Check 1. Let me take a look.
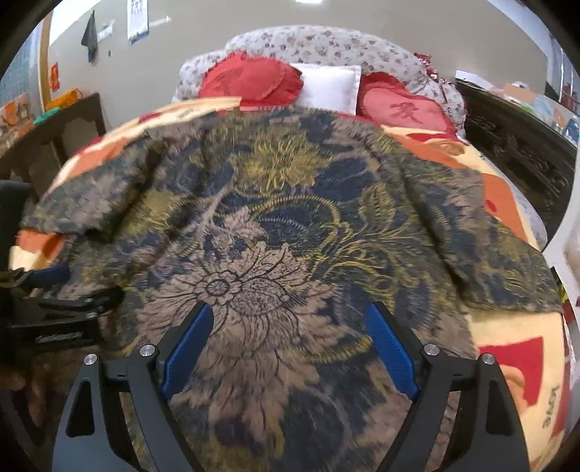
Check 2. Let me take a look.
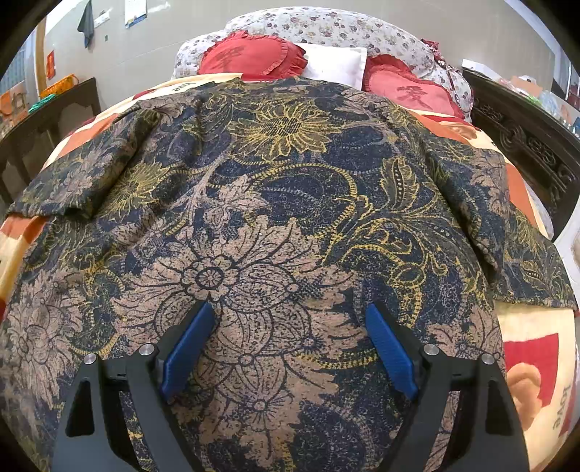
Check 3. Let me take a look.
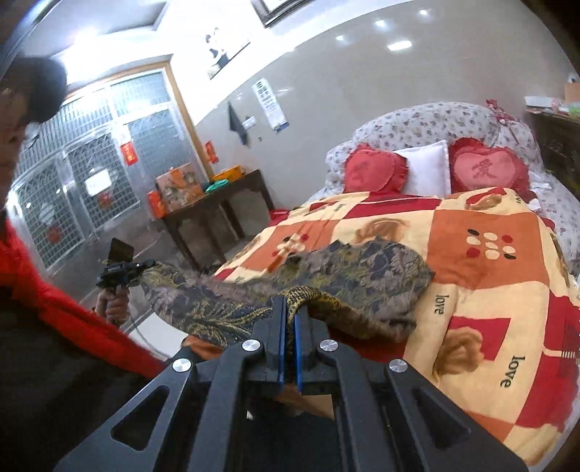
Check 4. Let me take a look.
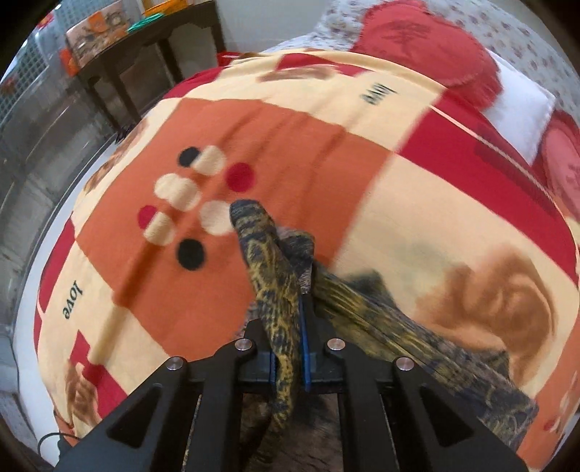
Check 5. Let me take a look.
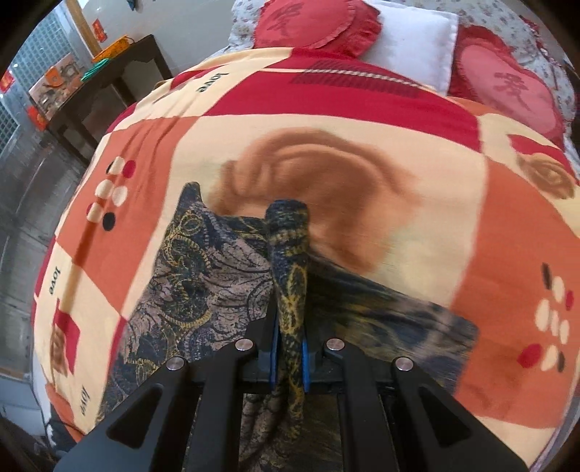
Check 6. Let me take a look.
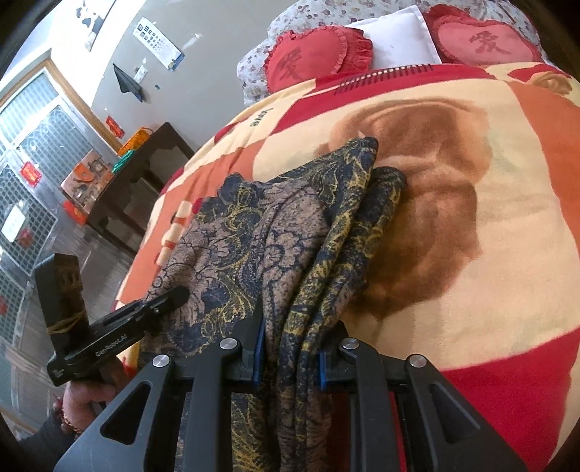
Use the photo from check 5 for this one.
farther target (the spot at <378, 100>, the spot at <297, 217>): spot at <378, 100>
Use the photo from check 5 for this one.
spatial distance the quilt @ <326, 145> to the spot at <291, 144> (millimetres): 27
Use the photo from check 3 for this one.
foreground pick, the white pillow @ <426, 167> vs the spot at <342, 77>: white pillow @ <426, 167>
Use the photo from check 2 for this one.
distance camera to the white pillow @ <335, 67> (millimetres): 546
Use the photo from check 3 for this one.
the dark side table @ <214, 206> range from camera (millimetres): 1949
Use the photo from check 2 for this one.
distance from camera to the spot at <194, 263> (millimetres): 123
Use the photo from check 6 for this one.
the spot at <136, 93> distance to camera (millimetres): 1167
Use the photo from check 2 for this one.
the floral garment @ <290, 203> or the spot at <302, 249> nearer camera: spot at <302, 249>
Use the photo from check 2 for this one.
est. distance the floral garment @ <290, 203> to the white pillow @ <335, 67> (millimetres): 687
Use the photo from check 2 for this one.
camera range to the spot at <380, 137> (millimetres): 178
